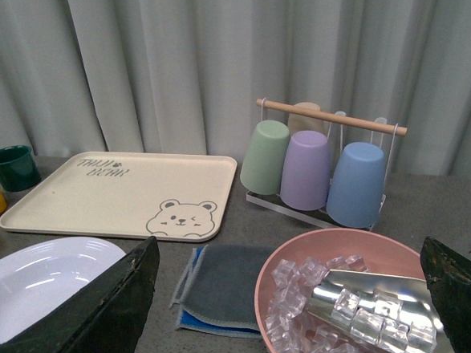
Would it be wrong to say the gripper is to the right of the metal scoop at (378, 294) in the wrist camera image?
yes
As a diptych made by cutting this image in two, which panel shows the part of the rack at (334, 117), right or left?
right
